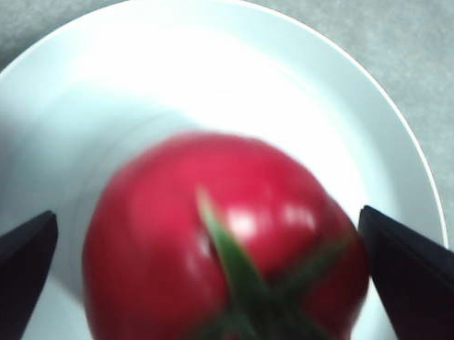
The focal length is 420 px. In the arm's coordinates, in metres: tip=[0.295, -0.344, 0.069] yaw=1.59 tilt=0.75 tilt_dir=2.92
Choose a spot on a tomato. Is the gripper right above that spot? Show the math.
Tomato: pixel (211, 265)
Where the gripper would land: (212, 219)
Error right in the picture ~ -0.007 m
Error up in the picture ~ -0.014 m
Picture right, in the arm's axes = (cos(yaw), sin(yaw)) = (cos(1.59), sin(1.59)) = (-0.019, 1.000)
Picture up, in the arm's axes = (-sin(yaw), cos(yaw)) = (-1.000, -0.019)
Move = error right * picture right + error up * picture up = -0.007 * (-0.019, 1.000) + (-0.014) * (-1.000, -0.019) = (0.014, -0.007) m
New position = tip + move = (0.295, -0.344) + (0.014, -0.007) = (0.309, -0.351) m
Length of the move = sqrt(0.014**2 + (-0.007)**2) = 0.016 m
Lined up (within 0.02 m)? 0.016 < 0.02, so yes
